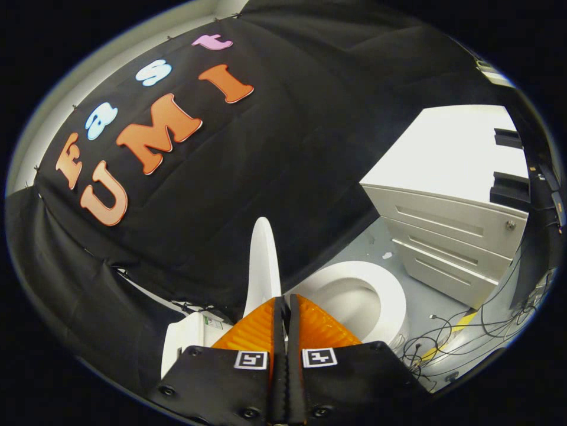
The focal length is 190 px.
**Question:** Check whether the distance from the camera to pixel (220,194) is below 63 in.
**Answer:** yep

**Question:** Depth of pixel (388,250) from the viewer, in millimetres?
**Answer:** 1075 mm

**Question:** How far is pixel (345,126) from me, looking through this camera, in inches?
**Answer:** 41.5 in

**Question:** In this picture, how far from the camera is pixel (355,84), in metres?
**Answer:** 0.891 m

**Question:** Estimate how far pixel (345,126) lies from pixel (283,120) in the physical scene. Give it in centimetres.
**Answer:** 39.5 cm

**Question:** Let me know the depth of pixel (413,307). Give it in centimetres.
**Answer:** 62.1 cm

